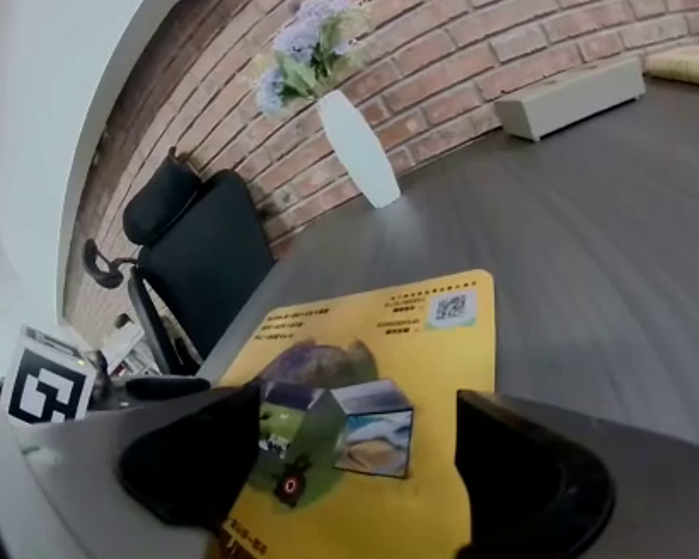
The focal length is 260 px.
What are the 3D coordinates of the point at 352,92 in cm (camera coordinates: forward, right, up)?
(47.0, 0.5, 39.5)

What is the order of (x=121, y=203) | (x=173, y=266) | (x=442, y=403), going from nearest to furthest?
(x=442, y=403)
(x=173, y=266)
(x=121, y=203)

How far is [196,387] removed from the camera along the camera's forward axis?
0.27 metres

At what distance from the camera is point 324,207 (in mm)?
654

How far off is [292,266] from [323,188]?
25.6 cm

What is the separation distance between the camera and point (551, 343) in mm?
114

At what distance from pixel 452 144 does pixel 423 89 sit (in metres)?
0.13

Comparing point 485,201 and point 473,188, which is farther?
point 473,188

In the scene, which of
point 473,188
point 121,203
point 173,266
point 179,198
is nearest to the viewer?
point 473,188

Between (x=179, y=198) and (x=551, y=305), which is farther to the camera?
(x=179, y=198)

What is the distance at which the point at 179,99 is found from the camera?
54.0cm

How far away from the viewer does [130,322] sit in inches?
45.42

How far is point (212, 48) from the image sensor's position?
0.45 m

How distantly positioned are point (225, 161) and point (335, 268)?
528 millimetres

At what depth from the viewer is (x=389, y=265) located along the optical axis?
10.86 inches

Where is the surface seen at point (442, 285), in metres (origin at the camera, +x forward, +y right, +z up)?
(0.201, 0.075, -0.005)

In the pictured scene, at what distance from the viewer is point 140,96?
0.55 m

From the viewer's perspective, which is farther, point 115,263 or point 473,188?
point 115,263

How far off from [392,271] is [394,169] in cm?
38.1

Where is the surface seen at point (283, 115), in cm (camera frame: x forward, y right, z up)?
(52.9, -15.5, 38.5)

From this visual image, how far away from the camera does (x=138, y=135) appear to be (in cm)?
62.9

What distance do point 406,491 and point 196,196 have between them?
0.78 meters

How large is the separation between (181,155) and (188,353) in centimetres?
74.8
